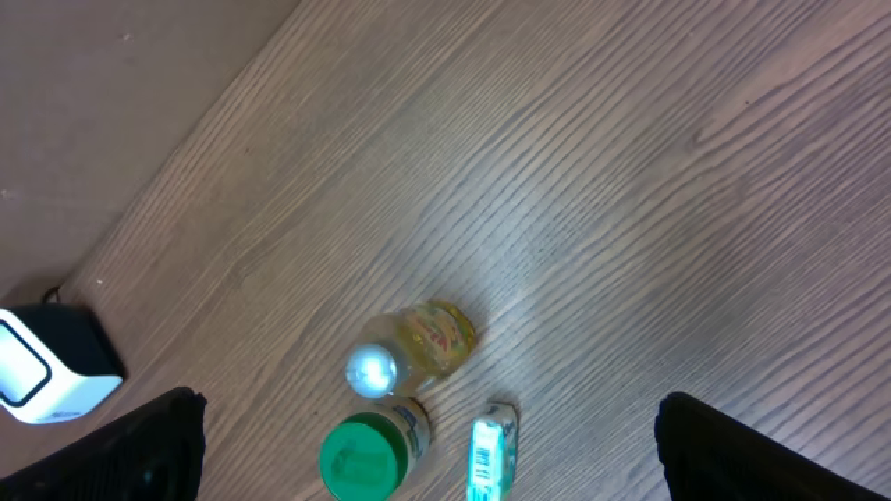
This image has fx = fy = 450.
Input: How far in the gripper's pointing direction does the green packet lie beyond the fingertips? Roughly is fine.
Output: 18cm.
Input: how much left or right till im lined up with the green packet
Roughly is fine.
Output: Right by 4cm.
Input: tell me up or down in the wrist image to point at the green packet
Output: Down.
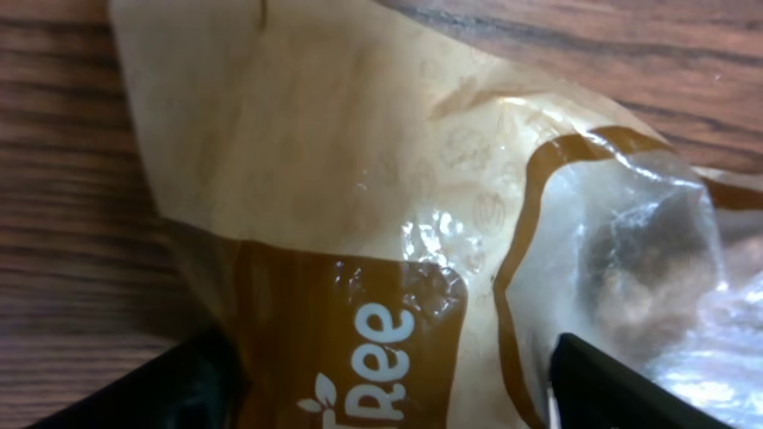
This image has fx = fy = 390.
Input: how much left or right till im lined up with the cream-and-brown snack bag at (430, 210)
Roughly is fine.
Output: Right by 1cm.
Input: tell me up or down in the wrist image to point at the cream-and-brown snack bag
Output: Up.
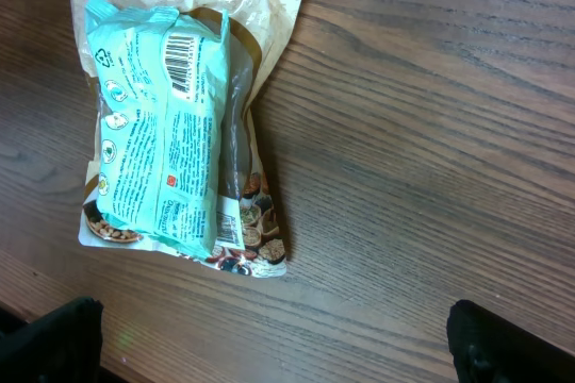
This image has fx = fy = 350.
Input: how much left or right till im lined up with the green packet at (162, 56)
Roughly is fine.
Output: Left by 5cm.
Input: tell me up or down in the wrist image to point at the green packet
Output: Up.
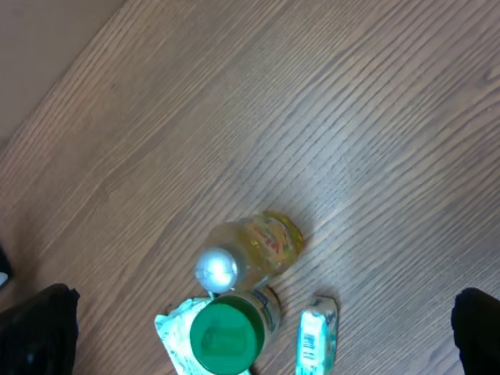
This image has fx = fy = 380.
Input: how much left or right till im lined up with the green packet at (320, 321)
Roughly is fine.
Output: Right by 4cm.
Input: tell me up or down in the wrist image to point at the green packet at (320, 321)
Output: Down.
